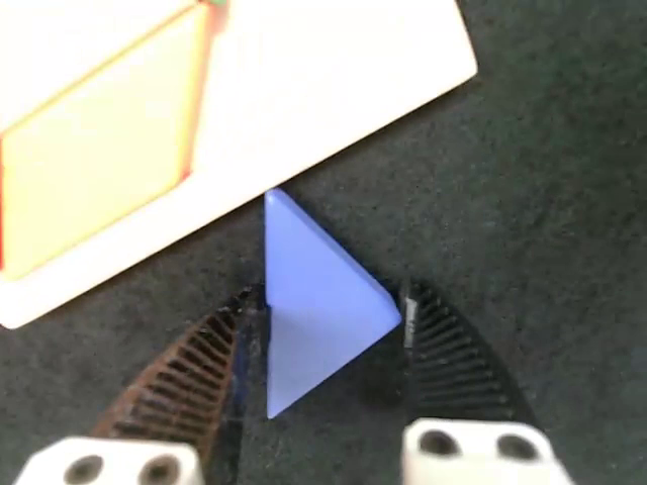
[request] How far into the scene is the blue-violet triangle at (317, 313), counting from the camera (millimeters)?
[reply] 118 mm.
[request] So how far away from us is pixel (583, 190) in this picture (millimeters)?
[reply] 112 mm.
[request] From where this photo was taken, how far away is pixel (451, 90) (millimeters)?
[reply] 100 mm.
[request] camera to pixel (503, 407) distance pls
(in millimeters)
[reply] 84 mm.
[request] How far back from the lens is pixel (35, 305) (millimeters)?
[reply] 112 mm.
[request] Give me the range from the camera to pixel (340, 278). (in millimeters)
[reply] 115 mm.
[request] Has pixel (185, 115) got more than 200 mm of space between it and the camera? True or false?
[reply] False.
